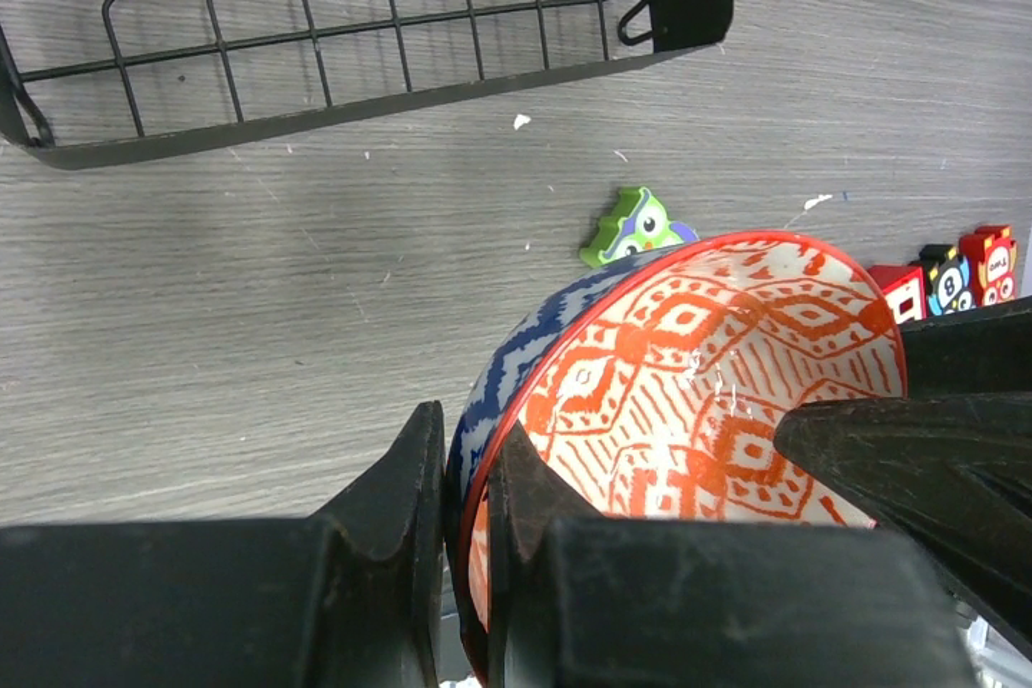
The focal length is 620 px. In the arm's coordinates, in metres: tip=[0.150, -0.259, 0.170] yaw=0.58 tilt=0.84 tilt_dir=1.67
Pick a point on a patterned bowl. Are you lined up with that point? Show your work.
Patterned bowl: at (728, 328)
Where the gripper would land, going straight down: (309, 341)
Offset right in the image ≈ 0.070 m
Offset up in the image ≈ 0.021 m
Image right, in the arm's axes = (cos(yaw), sin(yaw)) = (cos(0.58), sin(0.58)) = (0.836, 0.548)
Image up, in the arm's axes = (-sin(yaw), cos(yaw)) = (-0.548, 0.836)
Move = offset right · image right + offset up · image up = 0.070 · (0.836, 0.548) + 0.021 · (-0.548, 0.836) = (0.047, 0.056) m
New position = tip + move = (0.150, -0.259) + (0.047, 0.056) = (0.197, -0.203) m
Length of the move = √(0.047² + 0.056²) = 0.073 m
Lined up (within 0.02 m)? 0.073 ≥ 0.02, so no
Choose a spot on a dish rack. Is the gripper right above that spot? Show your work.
Dish rack: at (568, 39)
Where the gripper would land, going straight down: (309, 341)
Offset right in the image ≈ 0.134 m
Offset up in the image ≈ 0.149 m
Image right, in the arm's axes = (cos(yaw), sin(yaw)) = (cos(0.58), sin(0.58)) = (0.836, 0.548)
Image up, in the arm's axes = (-sin(yaw), cos(yaw)) = (-0.548, 0.836)
Move = offset right · image right + offset up · image up = 0.134 · (0.836, 0.548) + 0.149 · (-0.548, 0.836) = (0.030, 0.198) m
New position = tip + move = (0.150, -0.259) + (0.030, 0.198) = (0.180, -0.061) m
Length of the move = √(0.030² + 0.198²) = 0.200 m
Lined up (within 0.02 m)? 0.200 ≥ 0.02, so no
